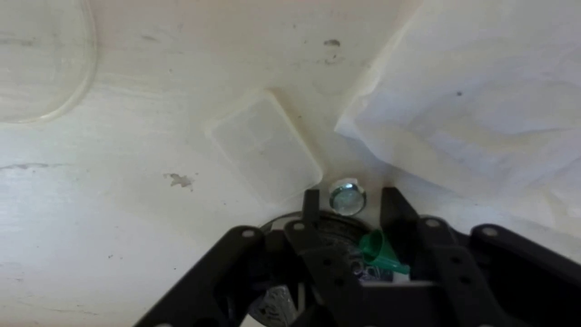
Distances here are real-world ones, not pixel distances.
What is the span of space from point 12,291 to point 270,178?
0.180m

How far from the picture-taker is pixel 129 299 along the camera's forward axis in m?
0.208

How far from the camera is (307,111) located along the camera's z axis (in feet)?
0.492

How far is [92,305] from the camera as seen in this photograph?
0.211 m

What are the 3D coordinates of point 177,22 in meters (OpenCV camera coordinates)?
(-0.046, -0.057, 0.133)

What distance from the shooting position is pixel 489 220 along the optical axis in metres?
0.179

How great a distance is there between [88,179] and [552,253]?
0.644 feet

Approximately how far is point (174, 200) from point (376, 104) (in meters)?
0.111

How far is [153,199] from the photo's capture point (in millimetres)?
173

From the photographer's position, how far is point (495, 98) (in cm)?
14.3

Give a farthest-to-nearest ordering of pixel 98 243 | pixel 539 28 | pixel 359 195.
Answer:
pixel 98 243
pixel 359 195
pixel 539 28

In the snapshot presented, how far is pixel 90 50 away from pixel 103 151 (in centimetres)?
4.7

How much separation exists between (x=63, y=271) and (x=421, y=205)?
208 millimetres

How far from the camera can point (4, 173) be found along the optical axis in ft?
0.544

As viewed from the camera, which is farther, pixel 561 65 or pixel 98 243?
pixel 98 243

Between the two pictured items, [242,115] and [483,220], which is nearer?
[242,115]

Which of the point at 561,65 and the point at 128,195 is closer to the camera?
the point at 561,65

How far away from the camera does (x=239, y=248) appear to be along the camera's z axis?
111mm

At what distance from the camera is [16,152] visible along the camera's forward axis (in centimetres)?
16.0

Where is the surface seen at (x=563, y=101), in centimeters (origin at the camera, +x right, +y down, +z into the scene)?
(11.6, -2.7, 14.3)

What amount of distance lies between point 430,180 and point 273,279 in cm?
9.3

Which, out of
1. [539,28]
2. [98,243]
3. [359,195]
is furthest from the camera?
[98,243]

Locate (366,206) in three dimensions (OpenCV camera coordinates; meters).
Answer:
(0.039, 0.022, 0.174)
